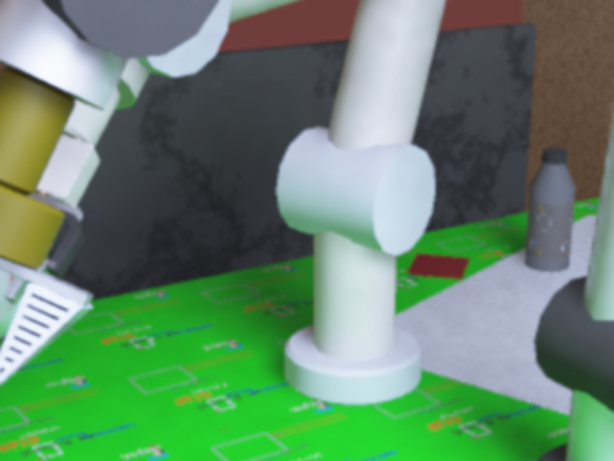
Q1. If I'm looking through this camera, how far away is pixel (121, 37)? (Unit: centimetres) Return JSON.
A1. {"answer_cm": 61.2}

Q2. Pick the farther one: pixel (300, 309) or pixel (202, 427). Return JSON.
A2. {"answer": "pixel (300, 309)"}

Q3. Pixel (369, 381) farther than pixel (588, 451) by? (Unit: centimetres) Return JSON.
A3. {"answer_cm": 21.1}

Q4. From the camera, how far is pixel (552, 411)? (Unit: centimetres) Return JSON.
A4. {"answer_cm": 115.6}

